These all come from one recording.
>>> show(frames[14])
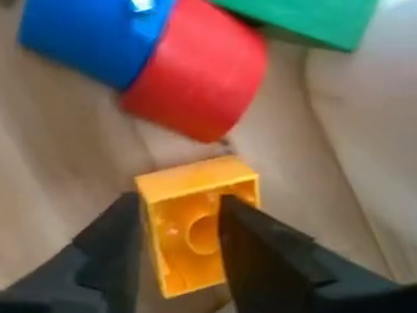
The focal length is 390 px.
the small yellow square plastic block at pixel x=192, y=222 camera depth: 11.3 cm
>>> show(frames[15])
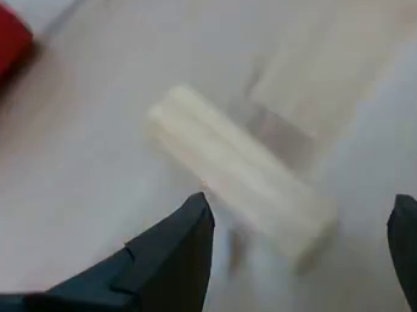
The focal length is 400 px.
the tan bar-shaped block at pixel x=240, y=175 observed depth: 14.1 cm
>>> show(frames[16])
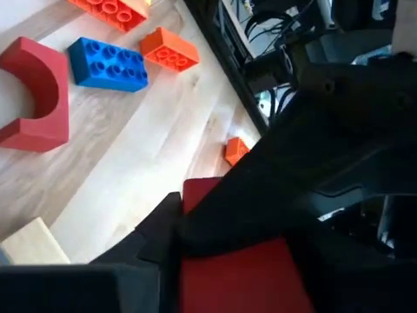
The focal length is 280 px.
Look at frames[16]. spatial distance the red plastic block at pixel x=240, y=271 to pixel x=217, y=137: 33.5 cm
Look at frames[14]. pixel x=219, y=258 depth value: 11.7 cm
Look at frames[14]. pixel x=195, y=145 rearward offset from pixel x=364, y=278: 6.1 cm
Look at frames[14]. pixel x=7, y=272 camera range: 12.0 cm
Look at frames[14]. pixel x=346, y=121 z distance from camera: 12.3 cm
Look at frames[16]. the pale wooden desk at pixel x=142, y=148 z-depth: 26.7 cm
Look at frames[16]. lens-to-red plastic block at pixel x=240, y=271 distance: 7.1 cm
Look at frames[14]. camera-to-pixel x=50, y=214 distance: 11.9 cm
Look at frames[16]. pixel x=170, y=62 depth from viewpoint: 32.7 cm
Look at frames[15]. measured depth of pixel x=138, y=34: 16.7 cm
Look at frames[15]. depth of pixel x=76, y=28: 17.3 cm
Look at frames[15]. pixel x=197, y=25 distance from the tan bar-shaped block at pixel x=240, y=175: 6.7 cm
